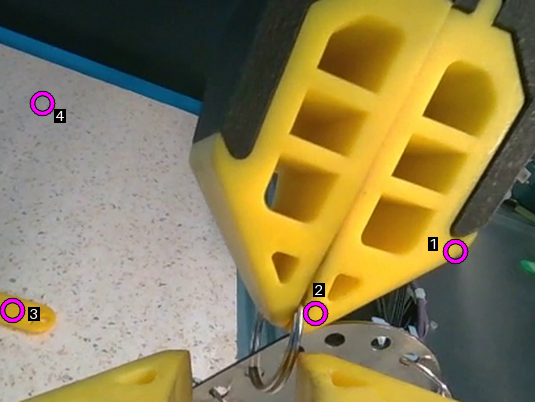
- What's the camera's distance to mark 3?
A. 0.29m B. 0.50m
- A
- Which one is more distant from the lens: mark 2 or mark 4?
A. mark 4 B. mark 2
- A
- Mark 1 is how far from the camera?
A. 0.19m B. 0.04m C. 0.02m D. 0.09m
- D
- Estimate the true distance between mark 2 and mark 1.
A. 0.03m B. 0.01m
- A
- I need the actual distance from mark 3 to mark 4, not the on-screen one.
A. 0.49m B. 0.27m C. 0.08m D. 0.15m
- B
